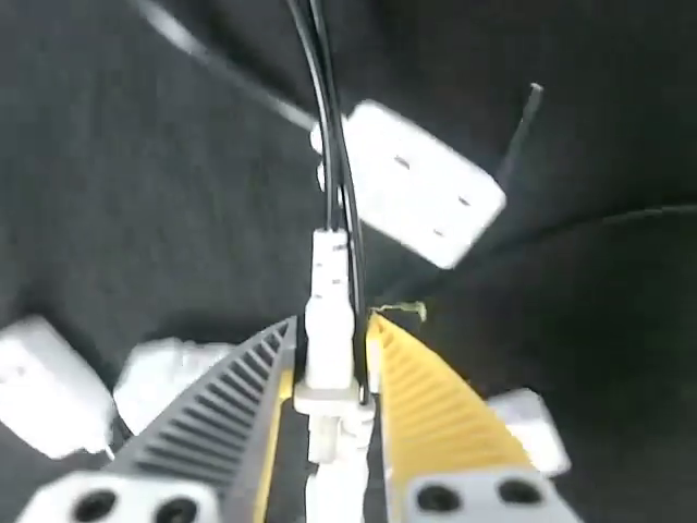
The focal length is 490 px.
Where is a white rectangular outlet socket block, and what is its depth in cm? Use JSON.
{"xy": [419, 199], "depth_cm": 15.2}
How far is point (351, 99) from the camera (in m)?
0.154
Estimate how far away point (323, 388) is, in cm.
12.5
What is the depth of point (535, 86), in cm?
15.2
